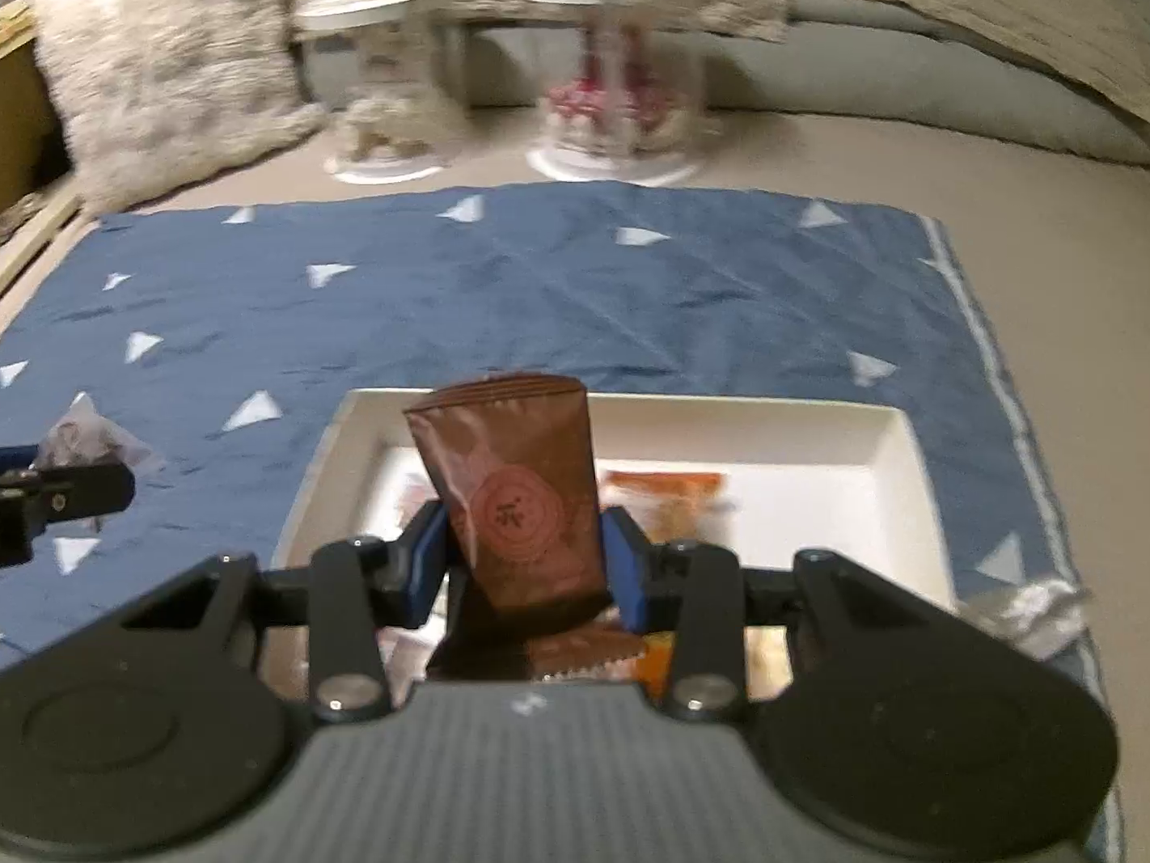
**How wide does the hand have to open to take the brown packet at column 503, row 446 in meters? Answer in JSON.**
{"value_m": 0.032}

**how long is the brown packet at column 503, row 446 actually, not in the image
(in meters) Answer in JSON.**
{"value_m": 0.059}

**How far does the camera sit from the fluffy cushion at column 166, row 62 in meters? Answer in JSON.**
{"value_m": 0.579}

